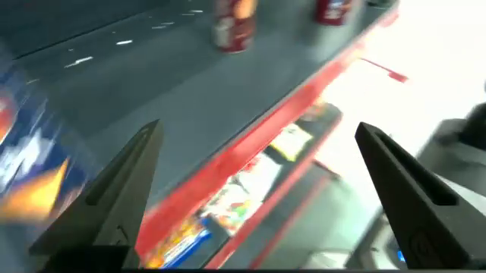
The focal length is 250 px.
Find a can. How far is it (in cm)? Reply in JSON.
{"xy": [331, 14], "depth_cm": 45.3}
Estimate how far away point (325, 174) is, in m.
1.252
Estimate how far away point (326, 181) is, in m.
1.302
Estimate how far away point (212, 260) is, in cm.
59.5
